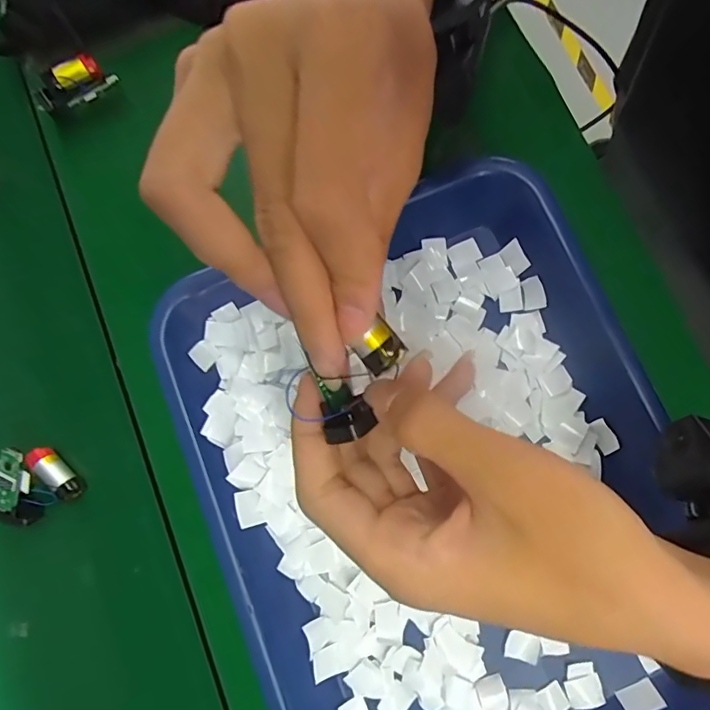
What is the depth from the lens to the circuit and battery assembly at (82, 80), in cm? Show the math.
Edge pixels: (42, 106), (116, 75)
Real size across the view ≈ 5.6 cm
Apparent size = √((116 − 42)² + (106 − 75)²) = 80 px
Focal length ≈ 490 px
Depth = focal length × real size ÷ apparent size = 490 × 5.6 ÷ 80 = 34.3 cm
